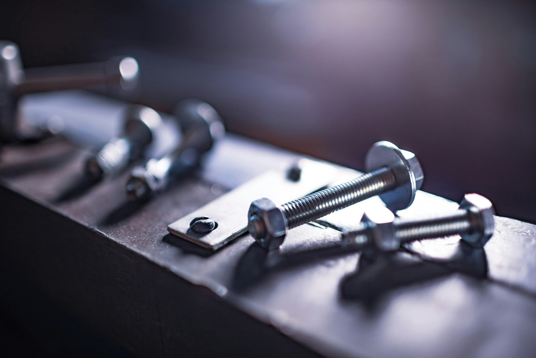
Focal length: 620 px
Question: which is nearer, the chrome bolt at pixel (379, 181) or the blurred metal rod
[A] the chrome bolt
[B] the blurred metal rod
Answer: [A]

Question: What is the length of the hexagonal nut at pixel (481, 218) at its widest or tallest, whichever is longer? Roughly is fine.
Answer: 15mm

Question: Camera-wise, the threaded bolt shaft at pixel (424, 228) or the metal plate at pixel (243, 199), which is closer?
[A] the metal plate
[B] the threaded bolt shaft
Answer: [B]

